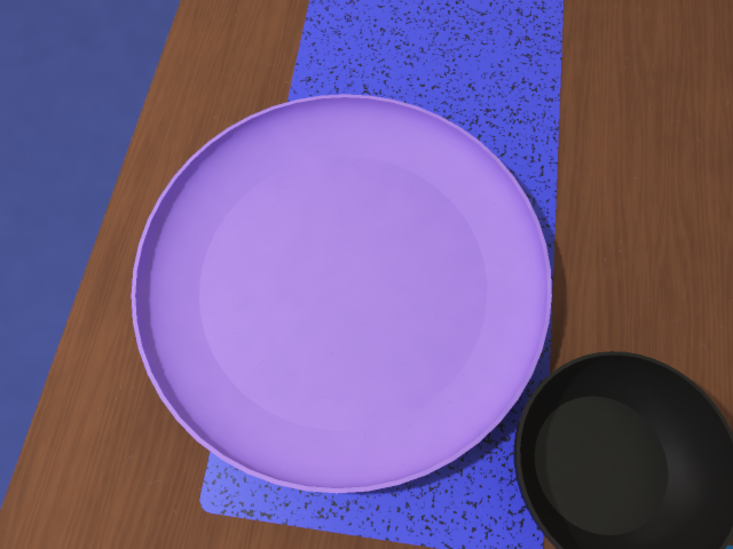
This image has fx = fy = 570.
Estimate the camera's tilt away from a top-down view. 19°.
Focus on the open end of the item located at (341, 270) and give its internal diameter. 25.6 centimeters.
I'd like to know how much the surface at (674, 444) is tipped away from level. 49°.
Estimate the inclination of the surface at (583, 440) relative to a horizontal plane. 0°.
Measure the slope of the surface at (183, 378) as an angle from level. 28°.
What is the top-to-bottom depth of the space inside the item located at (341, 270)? 2.4 centimeters.
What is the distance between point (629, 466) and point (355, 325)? 18.4 centimeters.
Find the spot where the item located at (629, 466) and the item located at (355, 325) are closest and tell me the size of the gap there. 0.6 centimeters.
